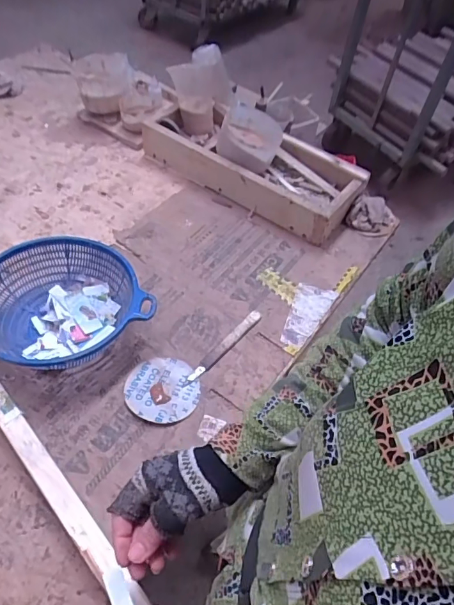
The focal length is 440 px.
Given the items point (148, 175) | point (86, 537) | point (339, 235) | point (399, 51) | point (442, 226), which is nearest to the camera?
point (86, 537)

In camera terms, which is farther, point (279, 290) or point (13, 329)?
point (279, 290)

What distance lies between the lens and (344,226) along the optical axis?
3.187 ft

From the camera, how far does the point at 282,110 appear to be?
1.312 m

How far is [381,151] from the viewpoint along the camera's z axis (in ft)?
7.272

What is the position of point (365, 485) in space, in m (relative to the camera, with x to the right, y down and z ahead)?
(0.077, 0.102, 0.247)

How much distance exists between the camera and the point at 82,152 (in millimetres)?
1123

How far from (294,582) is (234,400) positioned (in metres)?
0.425

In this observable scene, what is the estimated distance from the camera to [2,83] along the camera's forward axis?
4.233 feet

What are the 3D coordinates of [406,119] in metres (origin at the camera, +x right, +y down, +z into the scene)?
(0.855, -0.873, 2.106)

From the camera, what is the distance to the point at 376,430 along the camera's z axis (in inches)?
10.09

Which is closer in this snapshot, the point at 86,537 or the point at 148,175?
the point at 86,537

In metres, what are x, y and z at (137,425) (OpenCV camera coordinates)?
(-0.135, 0.184, 0.662)

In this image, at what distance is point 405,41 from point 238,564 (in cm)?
231.5

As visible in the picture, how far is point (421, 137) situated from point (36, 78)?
5.250ft

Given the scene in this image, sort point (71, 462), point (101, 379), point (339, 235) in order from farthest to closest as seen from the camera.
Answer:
point (339, 235)
point (101, 379)
point (71, 462)

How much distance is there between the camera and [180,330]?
2.568 ft

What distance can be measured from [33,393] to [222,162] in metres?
0.606

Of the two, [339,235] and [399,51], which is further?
[399,51]

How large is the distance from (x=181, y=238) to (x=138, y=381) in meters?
0.347

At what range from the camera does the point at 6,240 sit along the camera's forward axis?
0.903 meters

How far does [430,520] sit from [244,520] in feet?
0.797

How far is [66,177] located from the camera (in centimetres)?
104.2
